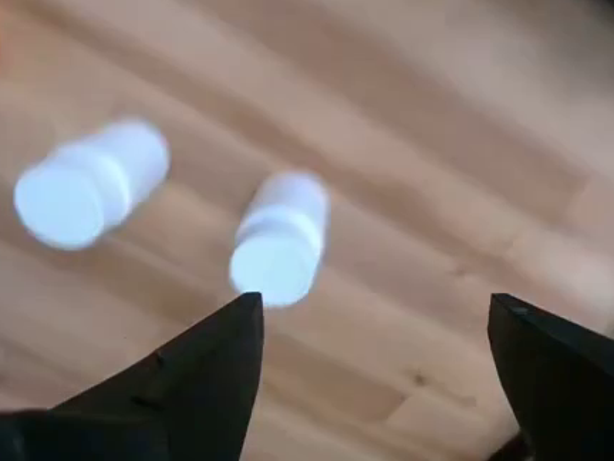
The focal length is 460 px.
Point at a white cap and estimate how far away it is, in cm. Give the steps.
Pixel: (83, 188)
Endpoints: (66, 144), (122, 220)
Apparent size = sqrt((122 - 66)^2 + (220 - 144)^2) = 94 px
Actual size: about 3.7 cm
Depth = focal length * actual size / apparent size = 460 * 3.7 / 94 = 18.1 cm
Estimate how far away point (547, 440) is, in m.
0.082
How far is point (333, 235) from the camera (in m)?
0.263
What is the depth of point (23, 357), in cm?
31.5
